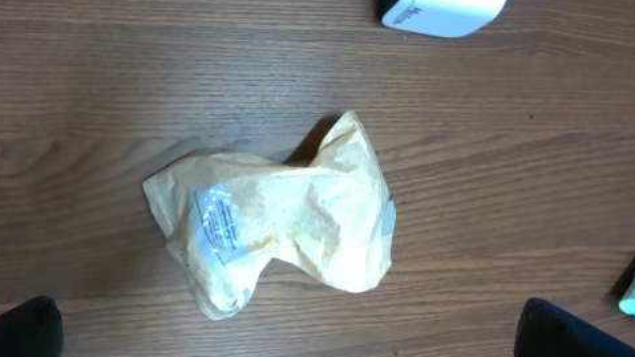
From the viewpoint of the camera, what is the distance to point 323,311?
39.2 cm

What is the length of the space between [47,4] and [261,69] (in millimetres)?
169

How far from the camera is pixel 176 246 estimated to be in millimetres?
339

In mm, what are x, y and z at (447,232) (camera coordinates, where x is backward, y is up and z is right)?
(-425, -52, 123)

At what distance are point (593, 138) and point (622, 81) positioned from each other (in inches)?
2.79

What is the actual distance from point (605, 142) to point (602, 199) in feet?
0.20

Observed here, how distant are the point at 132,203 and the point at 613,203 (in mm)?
489

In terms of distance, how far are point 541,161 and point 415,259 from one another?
0.551 ft

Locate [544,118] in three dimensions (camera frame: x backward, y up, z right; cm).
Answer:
(-45.1, 6.0, 22.7)

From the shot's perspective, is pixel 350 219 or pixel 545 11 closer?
pixel 350 219

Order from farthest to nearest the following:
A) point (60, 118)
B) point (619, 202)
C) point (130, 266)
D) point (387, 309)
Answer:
1. point (619, 202)
2. point (387, 309)
3. point (130, 266)
4. point (60, 118)

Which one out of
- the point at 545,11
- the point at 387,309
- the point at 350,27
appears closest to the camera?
the point at 350,27

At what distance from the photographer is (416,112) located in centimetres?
40.6

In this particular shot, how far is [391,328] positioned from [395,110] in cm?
20.4

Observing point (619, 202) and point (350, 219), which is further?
point (619, 202)

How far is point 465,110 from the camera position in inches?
16.62

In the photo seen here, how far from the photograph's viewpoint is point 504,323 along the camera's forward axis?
456mm

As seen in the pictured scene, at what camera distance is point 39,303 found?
0.09 meters

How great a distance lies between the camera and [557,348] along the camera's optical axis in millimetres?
80

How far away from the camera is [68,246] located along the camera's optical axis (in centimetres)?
32.0

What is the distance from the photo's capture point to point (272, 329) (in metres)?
0.38

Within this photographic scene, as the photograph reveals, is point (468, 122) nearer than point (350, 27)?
No

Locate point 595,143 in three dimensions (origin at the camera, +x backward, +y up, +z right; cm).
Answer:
(-47.4, 3.6, 29.1)
